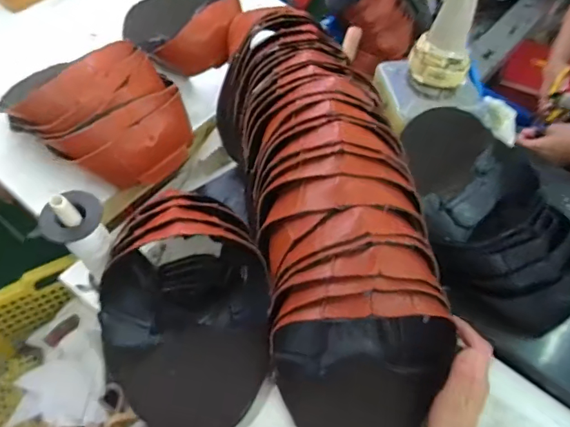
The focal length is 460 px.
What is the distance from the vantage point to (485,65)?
1.52 meters

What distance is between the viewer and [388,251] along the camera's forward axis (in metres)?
0.43

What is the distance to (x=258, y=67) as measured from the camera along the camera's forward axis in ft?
1.96

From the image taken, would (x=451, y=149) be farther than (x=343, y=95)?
Yes

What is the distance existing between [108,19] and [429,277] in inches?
27.08

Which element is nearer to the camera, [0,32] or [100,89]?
[100,89]

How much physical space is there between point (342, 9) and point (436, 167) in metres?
0.81

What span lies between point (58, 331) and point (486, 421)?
727 mm

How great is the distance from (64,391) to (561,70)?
1116mm

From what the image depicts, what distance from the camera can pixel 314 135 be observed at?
1.589ft

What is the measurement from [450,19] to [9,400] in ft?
3.02

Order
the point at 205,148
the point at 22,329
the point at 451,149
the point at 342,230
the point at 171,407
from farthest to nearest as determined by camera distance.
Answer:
the point at 22,329 → the point at 205,148 → the point at 451,149 → the point at 171,407 → the point at 342,230

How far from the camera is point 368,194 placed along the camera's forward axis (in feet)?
1.48

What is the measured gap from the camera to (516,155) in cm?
59.6

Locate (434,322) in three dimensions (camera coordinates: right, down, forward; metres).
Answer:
(0.160, 0.116, 0.477)

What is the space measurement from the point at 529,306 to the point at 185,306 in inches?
16.39

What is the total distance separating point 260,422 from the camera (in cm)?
49.7

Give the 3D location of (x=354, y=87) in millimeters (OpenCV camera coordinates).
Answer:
(80, -145, 525)

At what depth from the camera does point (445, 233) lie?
561 mm

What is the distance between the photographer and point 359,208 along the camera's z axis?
443mm

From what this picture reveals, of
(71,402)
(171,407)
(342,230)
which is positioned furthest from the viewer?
(71,402)

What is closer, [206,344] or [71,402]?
[206,344]

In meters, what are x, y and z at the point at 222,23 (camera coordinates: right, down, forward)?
(-0.089, -0.274, 0.666)
